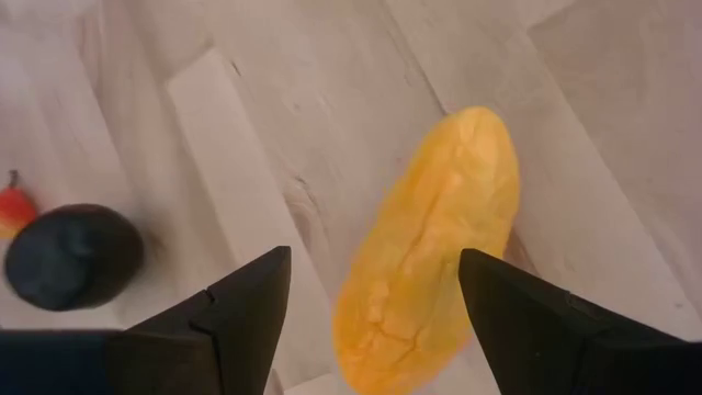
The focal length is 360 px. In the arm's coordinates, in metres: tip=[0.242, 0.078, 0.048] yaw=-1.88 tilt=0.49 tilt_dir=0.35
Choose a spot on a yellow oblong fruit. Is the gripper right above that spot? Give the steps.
Yellow oblong fruit: pixel (433, 247)
Where the gripper would land: (391, 254)
Gap right in the picture ≈ 0.015 m
Gap up in the picture ≈ 0.003 m
Picture right, in the arm's axes = (cos(yaw), sin(yaw)) = (cos(-1.88), sin(-1.88)) = (-0.304, -0.953)
Picture up, in the arm's axes = (-sin(yaw), cos(yaw)) = (0.953, -0.304)
Move = gap right * picture right + gap up * picture up = 0.015 * (-0.304, -0.953) + 0.003 * (0.953, -0.304) = (-0.002, -0.015) m
New position = tip + move = (0.242, 0.078) + (-0.002, -0.015) = (0.240, 0.063) m
Distance to move = sqrt((-0.002)^2 + (-0.015)^2) = 0.015 m
Lined up (within 0.02 m)? 0.015 < 0.02, so yes
